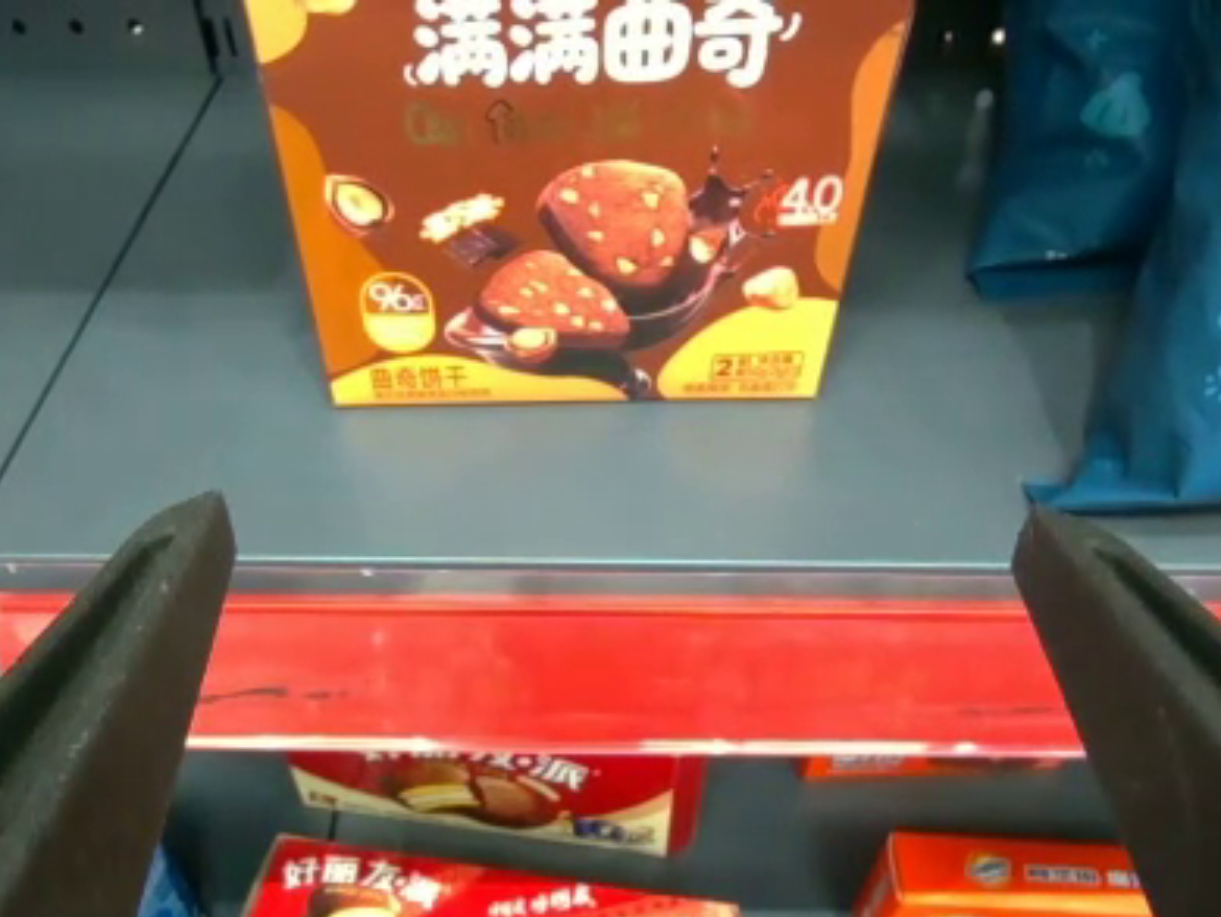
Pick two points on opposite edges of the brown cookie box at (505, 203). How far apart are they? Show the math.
Actual size ≈ 12.7 cm
Opposite edges: (289, 203), (862, 203)
Size in pixels = 862 − 289 = 573 px
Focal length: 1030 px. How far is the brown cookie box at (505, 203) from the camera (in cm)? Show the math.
Depth = focal length × actual size ÷ size in pixels = 1030 × 12.7 ÷ 573 = 22.8 cm
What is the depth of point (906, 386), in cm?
27.9
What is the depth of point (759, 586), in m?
0.24
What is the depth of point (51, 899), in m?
0.08
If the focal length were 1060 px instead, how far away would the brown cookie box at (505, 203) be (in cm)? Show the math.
Depth = focal length × actual size ÷ size in pixels = 1060 × 12.7 ÷ 573 = 23.5 cm
